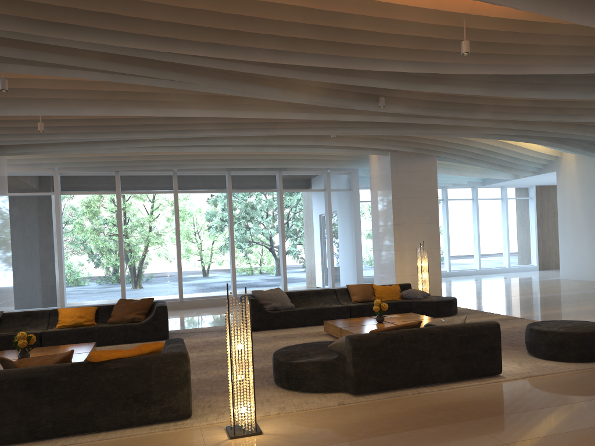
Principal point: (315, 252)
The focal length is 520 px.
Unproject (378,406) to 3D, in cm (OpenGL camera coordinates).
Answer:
(56, -137, -458)

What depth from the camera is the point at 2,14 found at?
180 inches

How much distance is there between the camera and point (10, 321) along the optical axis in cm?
839

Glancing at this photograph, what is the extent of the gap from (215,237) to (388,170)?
4829mm

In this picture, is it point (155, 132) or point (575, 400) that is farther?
point (155, 132)

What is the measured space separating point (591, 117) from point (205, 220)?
909cm

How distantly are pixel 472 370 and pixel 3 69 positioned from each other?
5927 mm

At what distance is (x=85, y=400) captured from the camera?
4145 millimetres

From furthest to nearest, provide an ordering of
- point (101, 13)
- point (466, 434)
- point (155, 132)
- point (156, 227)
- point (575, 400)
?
point (156, 227), point (155, 132), point (101, 13), point (575, 400), point (466, 434)

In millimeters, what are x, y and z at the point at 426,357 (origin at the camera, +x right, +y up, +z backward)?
(1086, -1027, -5049)

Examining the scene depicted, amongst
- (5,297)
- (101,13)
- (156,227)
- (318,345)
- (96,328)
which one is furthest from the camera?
(156,227)

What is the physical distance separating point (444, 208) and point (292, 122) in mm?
12082

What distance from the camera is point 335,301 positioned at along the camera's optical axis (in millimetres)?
9956

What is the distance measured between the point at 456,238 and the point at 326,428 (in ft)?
56.4

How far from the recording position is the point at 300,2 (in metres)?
5.09

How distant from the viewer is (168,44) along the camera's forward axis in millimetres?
5254

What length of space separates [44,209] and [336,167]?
7311 millimetres

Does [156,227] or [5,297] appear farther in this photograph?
[156,227]

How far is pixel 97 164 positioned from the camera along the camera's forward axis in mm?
12279

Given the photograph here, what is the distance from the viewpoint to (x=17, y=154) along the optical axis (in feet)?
33.2

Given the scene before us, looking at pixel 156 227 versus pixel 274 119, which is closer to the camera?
pixel 274 119

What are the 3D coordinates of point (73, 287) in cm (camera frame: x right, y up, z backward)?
(-591, -84, -1260)

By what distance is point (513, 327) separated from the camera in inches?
323
